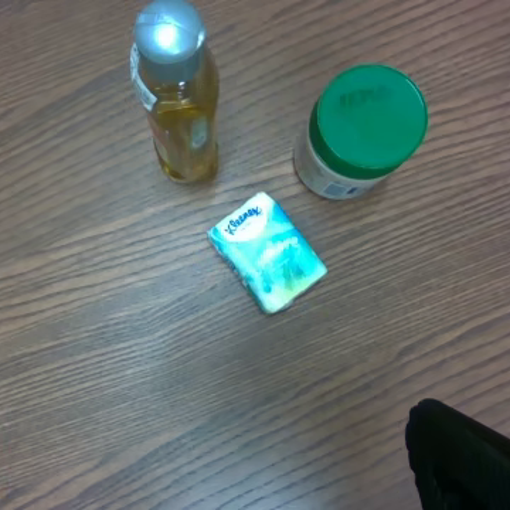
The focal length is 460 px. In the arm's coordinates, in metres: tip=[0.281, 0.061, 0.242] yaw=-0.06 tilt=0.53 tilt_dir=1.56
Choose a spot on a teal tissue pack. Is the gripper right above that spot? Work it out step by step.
Teal tissue pack: pixel (259, 242)
Where the gripper would land: (200, 335)
Gap right in the picture: about 0.042 m
Gap up in the picture: about 0.066 m
Picture right, in the arm's axes = (cos(yaw), sin(yaw)) = (cos(-0.06), sin(-0.06)) = (0.998, -0.060)
Picture up, in the arm's axes = (-sin(yaw), cos(yaw)) = (0.060, 0.998)
Move = gap right * picture right + gap up * picture up = 0.042 * (0.998, -0.060) + 0.066 * (0.060, 0.998) = (0.046, 0.063) m
New position = tip + move = (0.281, 0.061) + (0.046, 0.063) = (0.327, 0.124) m
Distance to move = sqrt(0.046^2 + 0.063^2) = 0.078 m
Lined up (within 0.02 m)? 0.078 >= 0.02, so no
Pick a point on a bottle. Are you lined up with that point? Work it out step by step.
Bottle: pixel (172, 61)
Where the gripper would land: (200, 335)
Gap right in the picture: about -0.012 m
Gap up in the picture: about 0.130 m
Picture right, in the arm's axes = (cos(yaw), sin(yaw)) = (cos(-0.06), sin(-0.06)) = (0.998, -0.060)
Picture up, in the arm's axes = (-sin(yaw), cos(yaw)) = (0.060, 0.998)
Move = gap right * picture right + gap up * picture up = -0.012 * (0.998, -0.060) + 0.130 * (0.060, 0.998) = (-0.004, 0.130) m
New position = tip + move = (0.281, 0.061) + (-0.004, 0.130) = (0.277, 0.191) m
Distance to move = sqrt((-0.004)^2 + 0.130^2) = 0.130 m
Lined up (within 0.02 m)? 0.130 >= 0.02, so no
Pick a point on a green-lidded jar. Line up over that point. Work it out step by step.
Green-lidded jar: pixel (364, 135)
Where the gripper would land: (200, 335)
Gap right in the picture: about 0.097 m
Gap up in the picture: about 0.123 m
Picture right, in the arm's axes = (cos(yaw), sin(yaw)) = (cos(-0.06), sin(-0.06)) = (0.998, -0.060)
Picture up, in the arm's axes = (-sin(yaw), cos(yaw)) = (0.060, 0.998)
Move = gap right * picture right + gap up * picture up = 0.097 * (0.998, -0.060) + 0.123 * (0.060, 0.998) = (0.104, 0.117) m
New position = tip + move = (0.281, 0.061) + (0.104, 0.117) = (0.385, 0.178) m
Distance to move = sqrt(0.104^2 + 0.117^2) = 0.157 m
Lined up before moving (within 0.02 m)? 0.157 >= 0.02, so no
